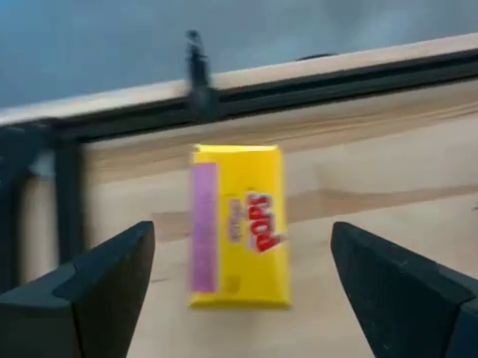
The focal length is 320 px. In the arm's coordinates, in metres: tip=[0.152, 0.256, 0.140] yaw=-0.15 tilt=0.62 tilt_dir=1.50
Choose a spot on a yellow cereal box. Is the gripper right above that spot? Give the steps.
Yellow cereal box: at (239, 223)
Going straight down, the gripper lands at: (246, 243)
Offset right in the picture ≈ -0.003 m
Offset up in the picture ≈ 0.009 m
Picture right, in the arm's axes = (cos(yaw), sin(yaw)) = (cos(-0.15), sin(-0.15)) = (0.989, -0.149)
Picture up, in the arm's axes = (-sin(yaw), cos(yaw)) = (0.149, 0.989)
Move = offset right · picture right + offset up · picture up = -0.003 · (0.989, -0.149) + 0.009 · (0.149, 0.989) = (-0.002, 0.009) m
Target = tip + move = (0.152, 0.256) + (-0.002, 0.009) = (0.150, 0.265) m
Distance to move = √((-0.002)² + 0.009²) = 0.009 m
Lined up (within 0.02 m)? 0.009 < 0.02, so yes
